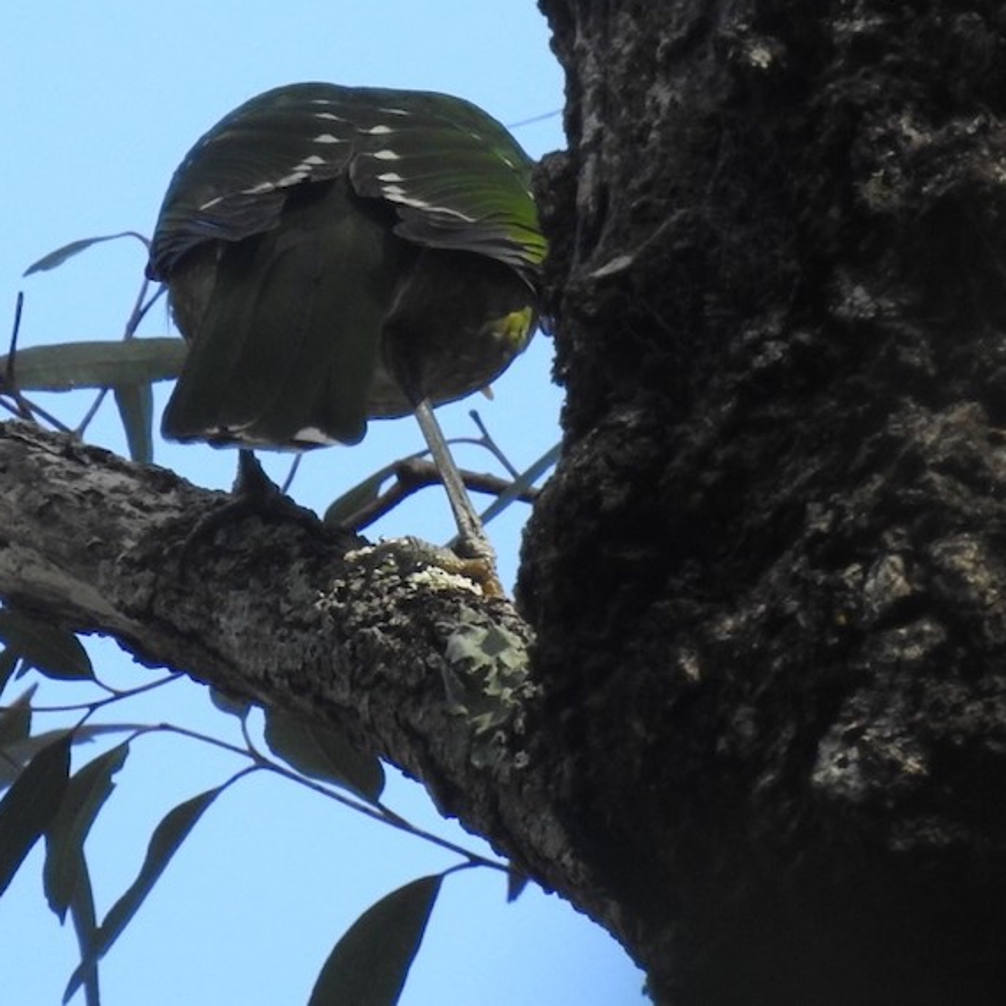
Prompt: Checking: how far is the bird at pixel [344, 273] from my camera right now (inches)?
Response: 42.6 in

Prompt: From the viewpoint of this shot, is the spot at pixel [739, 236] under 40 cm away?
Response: No

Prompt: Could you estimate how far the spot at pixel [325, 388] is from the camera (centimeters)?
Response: 102.3 cm

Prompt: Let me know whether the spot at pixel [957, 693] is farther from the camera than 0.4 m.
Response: Yes

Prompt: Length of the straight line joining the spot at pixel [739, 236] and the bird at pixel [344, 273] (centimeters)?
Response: 40.6 cm

